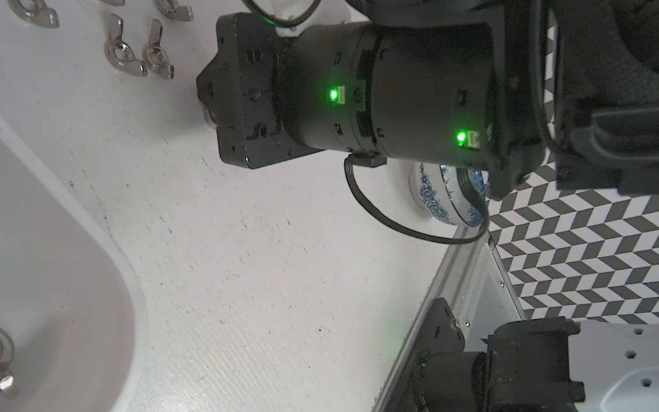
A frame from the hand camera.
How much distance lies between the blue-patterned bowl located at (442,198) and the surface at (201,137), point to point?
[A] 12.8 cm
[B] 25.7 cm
[B]
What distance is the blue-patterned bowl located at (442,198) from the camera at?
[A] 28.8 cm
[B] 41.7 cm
[B]
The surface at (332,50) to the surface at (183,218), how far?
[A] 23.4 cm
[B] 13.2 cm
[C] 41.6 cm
[B]
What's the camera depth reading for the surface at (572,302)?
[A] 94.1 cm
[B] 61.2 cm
[B]
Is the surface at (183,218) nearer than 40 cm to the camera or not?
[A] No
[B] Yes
[B]
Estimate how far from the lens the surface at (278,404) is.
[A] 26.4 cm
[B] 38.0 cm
[A]
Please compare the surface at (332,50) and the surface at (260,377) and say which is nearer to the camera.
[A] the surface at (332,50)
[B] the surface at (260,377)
[A]
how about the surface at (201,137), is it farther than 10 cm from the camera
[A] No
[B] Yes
[B]
